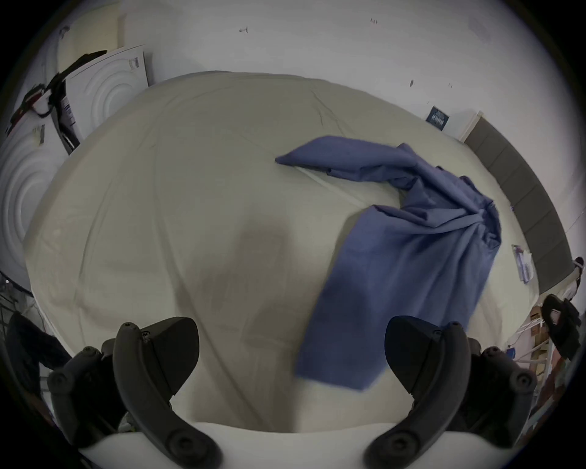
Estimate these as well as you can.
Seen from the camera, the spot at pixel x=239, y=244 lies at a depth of 15.3 cm.
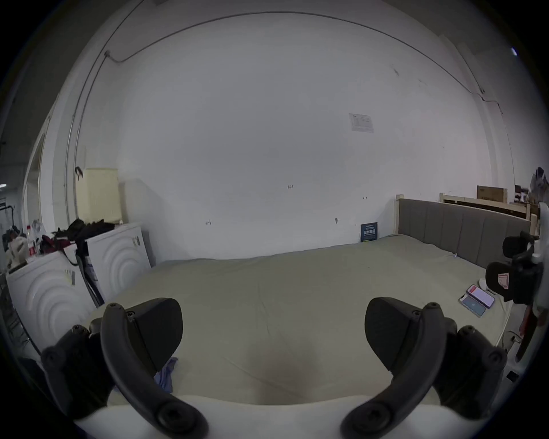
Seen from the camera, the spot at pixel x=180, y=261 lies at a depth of 106.1 cm.
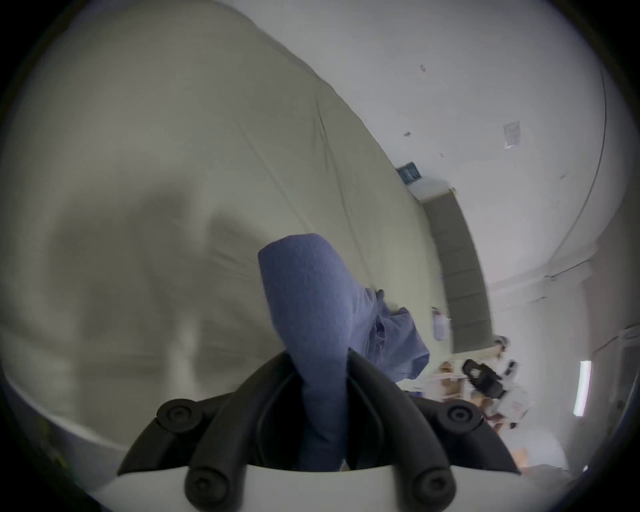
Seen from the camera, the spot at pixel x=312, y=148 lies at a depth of 34.5 cm.
